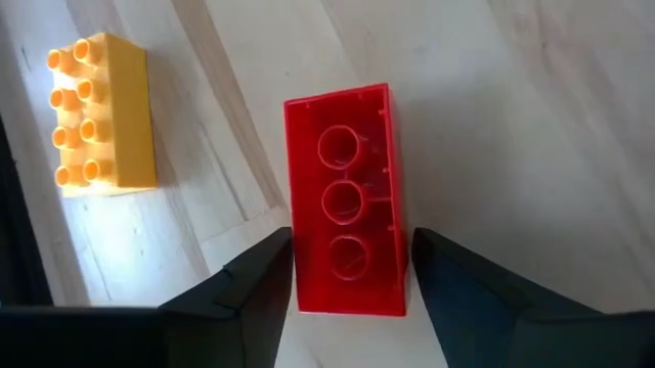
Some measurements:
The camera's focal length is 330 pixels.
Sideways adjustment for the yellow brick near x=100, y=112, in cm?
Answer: 10.1 centimeters left or so.
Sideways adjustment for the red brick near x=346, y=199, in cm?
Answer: 0.6 centimeters left or so.
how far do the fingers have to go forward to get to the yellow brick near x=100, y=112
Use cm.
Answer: 3.5 centimeters or so.
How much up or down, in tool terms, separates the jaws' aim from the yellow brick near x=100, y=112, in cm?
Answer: Looks like 3.9 centimeters up.
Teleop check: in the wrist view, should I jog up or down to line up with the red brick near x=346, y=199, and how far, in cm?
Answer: Around 2.1 centimeters up, I think.
